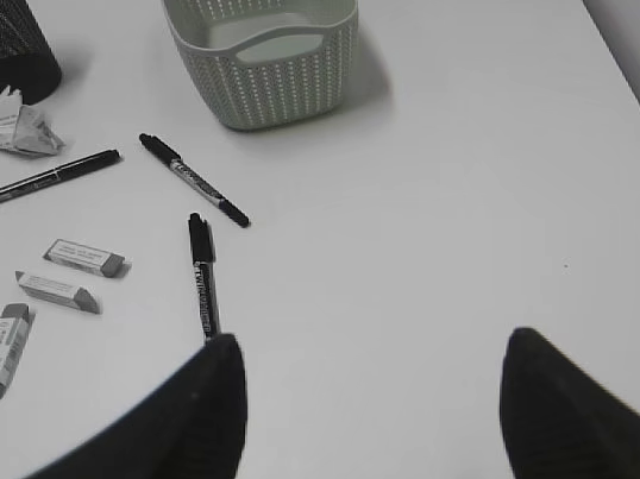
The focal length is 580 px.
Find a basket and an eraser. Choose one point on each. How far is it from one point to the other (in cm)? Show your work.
Basket: pixel (268, 55), depth: about 49.7 cm
Eraser: pixel (69, 254), depth: about 42.3 cm
Difference in the image plane: about 21.2 cm
Depth difference = 49.7 - 42.3 = 7.4 cm
Distance = sqrt(difference in the image plane^2 + depth difference^2) = sqrt(21.2^2 + 7.4^2) = 22.5 cm
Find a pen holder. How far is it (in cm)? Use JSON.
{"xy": [30, 68], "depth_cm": 53.0}
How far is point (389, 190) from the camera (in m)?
0.470
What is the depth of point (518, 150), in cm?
49.4
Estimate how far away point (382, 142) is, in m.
0.504
